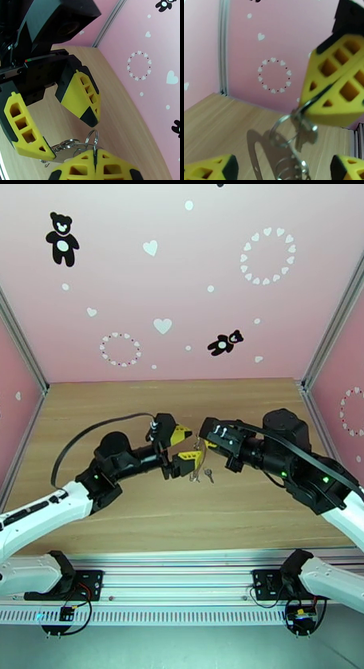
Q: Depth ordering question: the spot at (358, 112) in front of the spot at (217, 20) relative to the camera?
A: yes
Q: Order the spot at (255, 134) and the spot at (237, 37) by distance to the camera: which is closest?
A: Going with the spot at (255, 134).
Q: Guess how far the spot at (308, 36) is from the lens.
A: Roughly 61.0 cm from the viewpoint.
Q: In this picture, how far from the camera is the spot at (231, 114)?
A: 65.1 cm or so.
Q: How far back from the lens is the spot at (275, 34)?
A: Somewhere near 66.2 cm.
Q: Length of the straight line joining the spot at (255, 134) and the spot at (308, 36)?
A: 43.2 cm
